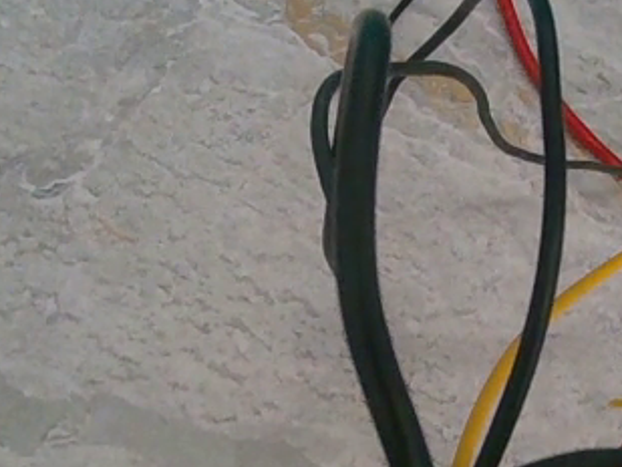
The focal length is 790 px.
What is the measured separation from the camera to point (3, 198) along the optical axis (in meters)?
0.18

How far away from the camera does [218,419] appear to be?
176 mm

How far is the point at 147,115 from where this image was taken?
7.31 inches

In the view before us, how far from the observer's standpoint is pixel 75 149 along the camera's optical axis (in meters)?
0.19

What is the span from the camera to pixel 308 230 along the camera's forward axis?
0.18 m

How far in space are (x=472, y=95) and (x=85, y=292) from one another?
0.320 ft

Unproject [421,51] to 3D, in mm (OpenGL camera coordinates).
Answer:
(26, 42, -184)

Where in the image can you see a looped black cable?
(367, 182)

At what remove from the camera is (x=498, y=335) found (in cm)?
17.5

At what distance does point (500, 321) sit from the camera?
0.17 m

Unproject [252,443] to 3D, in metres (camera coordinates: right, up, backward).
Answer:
(-0.012, -0.046, -0.175)

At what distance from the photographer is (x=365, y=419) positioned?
174 mm

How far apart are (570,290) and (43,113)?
125 mm

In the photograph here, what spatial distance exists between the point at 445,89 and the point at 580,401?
78 millimetres

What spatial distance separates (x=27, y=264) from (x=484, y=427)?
4.21 inches
